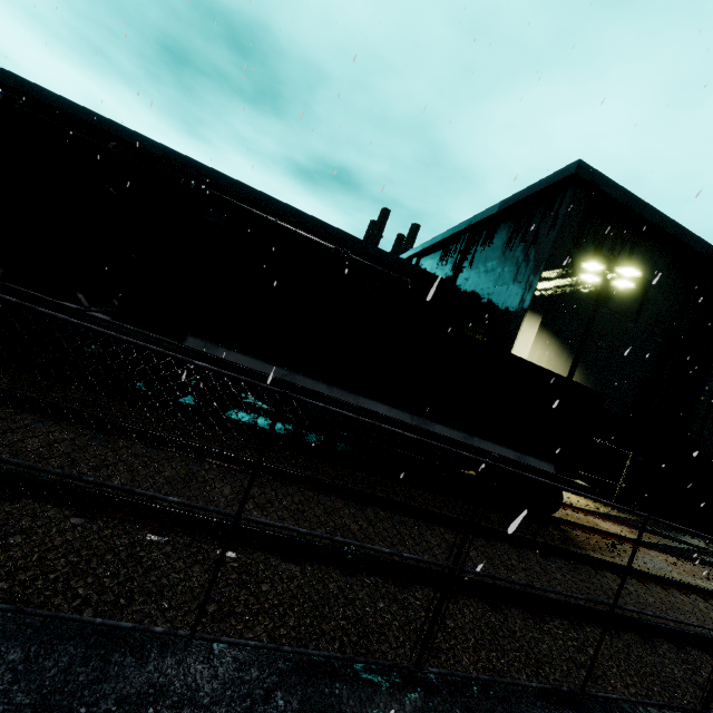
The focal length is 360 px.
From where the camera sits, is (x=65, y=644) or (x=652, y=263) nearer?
(x=65, y=644)

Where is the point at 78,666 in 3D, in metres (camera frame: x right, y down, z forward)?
(-1.92, 2.14, 2.46)

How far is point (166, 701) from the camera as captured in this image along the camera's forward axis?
249 cm

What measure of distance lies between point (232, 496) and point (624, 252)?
77.5 feet

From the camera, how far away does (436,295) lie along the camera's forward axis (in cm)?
2642

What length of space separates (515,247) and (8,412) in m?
23.7

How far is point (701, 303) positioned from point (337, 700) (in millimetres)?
27556

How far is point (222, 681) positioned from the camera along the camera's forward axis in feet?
8.93

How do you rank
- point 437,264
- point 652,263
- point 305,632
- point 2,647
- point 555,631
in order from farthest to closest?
point 437,264 > point 652,263 > point 555,631 > point 305,632 > point 2,647

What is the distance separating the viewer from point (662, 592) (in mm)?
8109

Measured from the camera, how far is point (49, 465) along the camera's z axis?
13.8ft

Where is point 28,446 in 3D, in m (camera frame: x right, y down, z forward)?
(-4.08, 1.12, 4.44)

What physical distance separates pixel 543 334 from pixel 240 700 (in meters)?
20.0

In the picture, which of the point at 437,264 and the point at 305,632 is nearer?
the point at 305,632

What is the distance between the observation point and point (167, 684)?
2.57 m

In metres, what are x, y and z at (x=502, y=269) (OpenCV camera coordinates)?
(9.24, -5.52, 22.48)

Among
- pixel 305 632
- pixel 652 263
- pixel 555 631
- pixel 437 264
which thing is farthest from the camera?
pixel 437 264

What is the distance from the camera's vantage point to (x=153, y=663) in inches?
104

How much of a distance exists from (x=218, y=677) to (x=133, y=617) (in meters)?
0.83

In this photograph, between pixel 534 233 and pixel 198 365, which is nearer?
pixel 198 365

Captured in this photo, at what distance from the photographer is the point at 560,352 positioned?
763 inches

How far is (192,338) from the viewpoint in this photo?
7.50 meters

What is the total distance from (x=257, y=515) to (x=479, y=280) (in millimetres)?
23382
